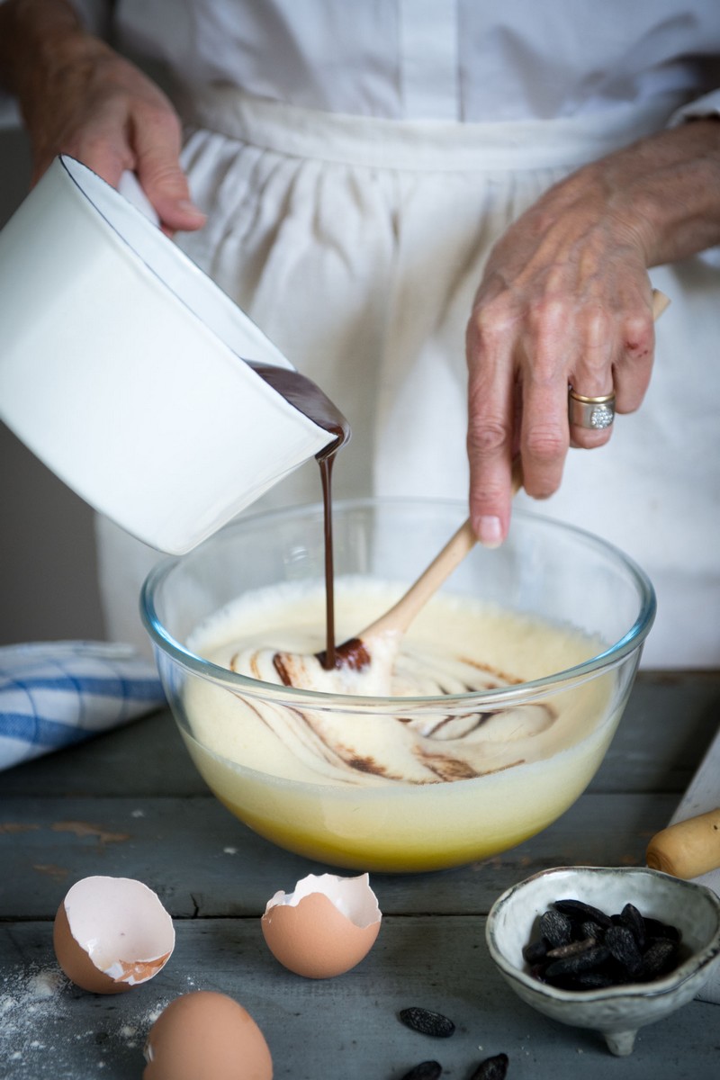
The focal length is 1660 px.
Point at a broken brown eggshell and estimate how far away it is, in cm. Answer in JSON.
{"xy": [322, 924], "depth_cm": 62.4}
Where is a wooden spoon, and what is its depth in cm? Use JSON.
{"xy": [409, 604], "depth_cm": 77.6}
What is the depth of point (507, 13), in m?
0.852
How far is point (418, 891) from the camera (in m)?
0.698
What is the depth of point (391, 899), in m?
0.693
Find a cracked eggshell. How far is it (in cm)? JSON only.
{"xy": [112, 934], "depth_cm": 63.8}
